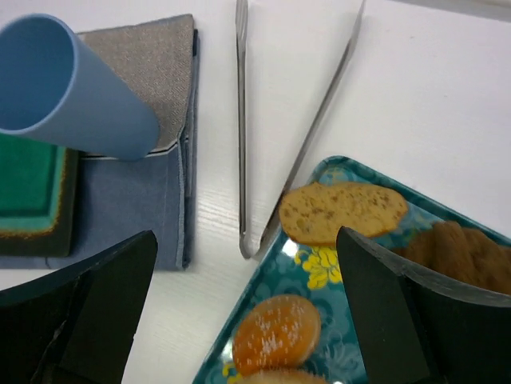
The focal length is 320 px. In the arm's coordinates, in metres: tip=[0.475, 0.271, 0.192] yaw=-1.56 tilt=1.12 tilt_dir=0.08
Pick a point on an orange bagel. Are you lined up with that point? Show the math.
Orange bagel: pixel (277, 336)
Where the gripper would land if it went straight down: (274, 252)
Offset right in the picture ≈ 0.005 m
Offset up in the picture ≈ -0.063 m
Picture right, in the arm's axes = (cos(yaw), sin(yaw)) = (cos(-1.56), sin(-1.56)) = (0.011, -1.000)
Picture up, in the arm's axes = (-sin(yaw), cos(yaw)) = (1.000, 0.011)
Move = offset right × picture right + offset up × picture up = 0.005 × (0.011, -1.000) + (-0.063) × (1.000, 0.011) = (-0.063, -0.006) m
Goal = tip + move = (0.475, 0.271) + (-0.063, -0.006) = (0.412, 0.265) m
Length of the move = √((-0.063)² + (-0.006)²) = 0.063 m
Lined up (within 0.02 m)? 0.063 ≥ 0.02, so no
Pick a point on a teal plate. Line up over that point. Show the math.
Teal plate: pixel (295, 268)
Where the gripper would land if it went straight down: (274, 252)
Offset right in the picture ≈ 0.020 m
Offset up in the picture ≈ -0.014 m
Picture right, in the arm's axes = (cos(yaw), sin(yaw)) = (cos(-1.56), sin(-1.56)) = (0.011, -1.000)
Picture up, in the arm's axes = (-sin(yaw), cos(yaw)) = (1.000, 0.011)
Move = offset right × picture right + offset up × picture up = 0.020 × (0.011, -1.000) + (-0.014) × (1.000, 0.011) = (-0.014, -0.020) m
Goal = tip + move = (0.475, 0.271) + (-0.014, -0.020) = (0.461, 0.251) m
Length of the move = √((-0.014)² + (-0.020)²) = 0.024 m
Already lined up (within 0.02 m)? 0.024 ≥ 0.02, so no
